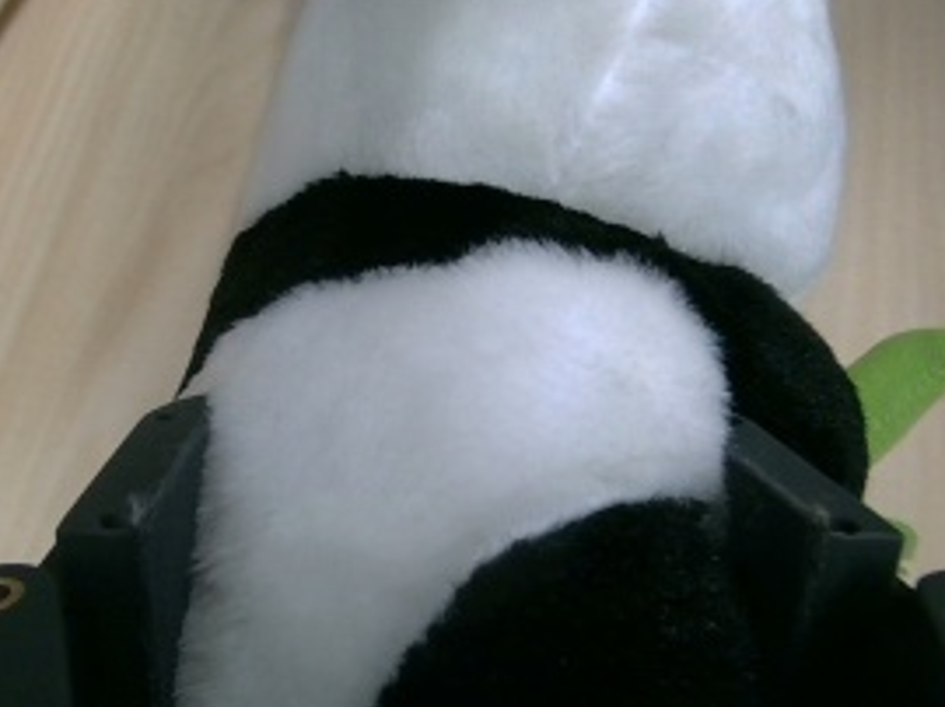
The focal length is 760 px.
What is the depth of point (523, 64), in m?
0.098
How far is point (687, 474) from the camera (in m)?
0.081
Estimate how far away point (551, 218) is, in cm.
9.4
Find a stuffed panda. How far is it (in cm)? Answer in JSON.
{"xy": [502, 334], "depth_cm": 8.5}
